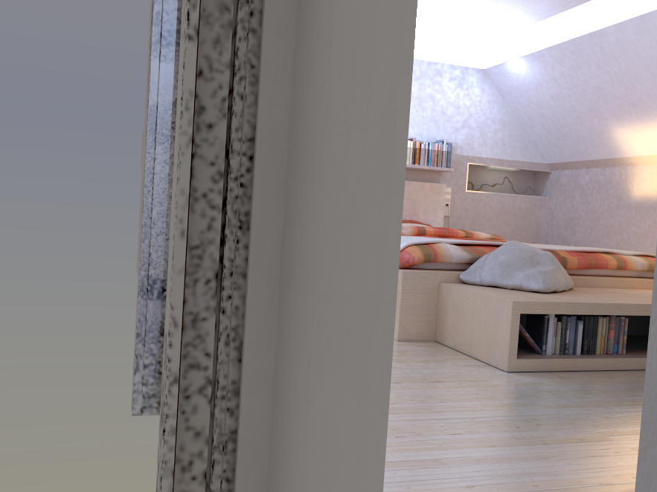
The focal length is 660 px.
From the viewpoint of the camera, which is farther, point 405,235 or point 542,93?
point 542,93

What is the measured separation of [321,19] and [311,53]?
56 mm

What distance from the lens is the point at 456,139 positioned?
22.1 feet

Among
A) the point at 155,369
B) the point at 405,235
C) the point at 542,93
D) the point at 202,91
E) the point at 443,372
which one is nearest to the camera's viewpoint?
the point at 202,91

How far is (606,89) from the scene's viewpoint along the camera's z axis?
561 cm

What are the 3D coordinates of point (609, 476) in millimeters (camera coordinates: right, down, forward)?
(713, 587, 1680)

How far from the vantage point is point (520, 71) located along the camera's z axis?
6.35 m

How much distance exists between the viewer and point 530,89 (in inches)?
253

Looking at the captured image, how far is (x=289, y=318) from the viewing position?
100 centimetres

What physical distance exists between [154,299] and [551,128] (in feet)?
18.3

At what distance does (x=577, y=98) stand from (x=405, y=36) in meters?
5.86

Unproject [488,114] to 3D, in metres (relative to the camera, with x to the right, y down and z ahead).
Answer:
(1.66, -1.36, 6.84)

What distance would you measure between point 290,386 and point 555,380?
6.58ft

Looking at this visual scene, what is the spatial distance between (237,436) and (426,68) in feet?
19.7

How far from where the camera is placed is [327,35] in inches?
34.9

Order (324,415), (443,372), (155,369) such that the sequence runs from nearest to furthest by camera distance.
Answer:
1. (324,415)
2. (155,369)
3. (443,372)

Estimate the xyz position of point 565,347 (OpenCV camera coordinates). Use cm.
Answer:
(107, 46, 297)

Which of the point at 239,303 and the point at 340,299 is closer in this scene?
the point at 340,299

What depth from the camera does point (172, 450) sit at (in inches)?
39.5

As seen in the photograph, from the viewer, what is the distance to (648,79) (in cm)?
517

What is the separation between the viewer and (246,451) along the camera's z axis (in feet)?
3.51

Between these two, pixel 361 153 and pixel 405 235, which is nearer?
pixel 361 153

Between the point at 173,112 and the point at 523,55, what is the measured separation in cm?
501
